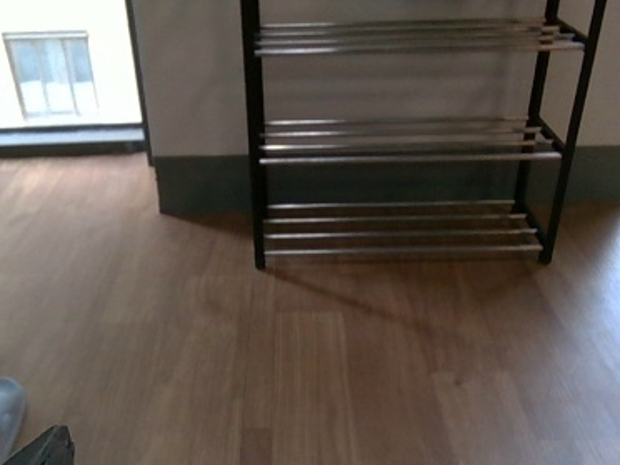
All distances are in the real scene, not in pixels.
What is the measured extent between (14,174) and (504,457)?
1275 mm

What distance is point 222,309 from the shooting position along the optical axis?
1030 millimetres

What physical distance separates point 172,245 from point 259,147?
0.264 meters

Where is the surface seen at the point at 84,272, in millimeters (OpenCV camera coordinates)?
(-390, 70, 1137)

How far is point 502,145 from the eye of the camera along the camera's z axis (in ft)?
4.117

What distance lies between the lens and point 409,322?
999 mm

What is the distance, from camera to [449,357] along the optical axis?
0.923 meters

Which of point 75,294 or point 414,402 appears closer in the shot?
point 414,402

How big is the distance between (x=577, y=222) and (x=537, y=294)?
1.020 ft

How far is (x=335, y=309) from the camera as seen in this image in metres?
1.031

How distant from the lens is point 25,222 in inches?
51.76

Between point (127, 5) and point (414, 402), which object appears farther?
point (127, 5)

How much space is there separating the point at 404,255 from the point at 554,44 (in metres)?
0.414

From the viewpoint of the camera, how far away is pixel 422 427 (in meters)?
0.798

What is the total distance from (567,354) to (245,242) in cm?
59.1

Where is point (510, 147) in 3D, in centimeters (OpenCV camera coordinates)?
(37.3, -15.6, 126.3)

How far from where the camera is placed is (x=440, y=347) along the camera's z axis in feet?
3.093

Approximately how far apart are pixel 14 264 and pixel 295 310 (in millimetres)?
522

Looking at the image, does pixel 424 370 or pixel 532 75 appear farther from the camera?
pixel 532 75

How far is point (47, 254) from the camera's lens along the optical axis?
119.3 cm

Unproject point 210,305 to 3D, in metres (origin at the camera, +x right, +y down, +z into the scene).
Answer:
(-0.156, 0.116, 1.040)
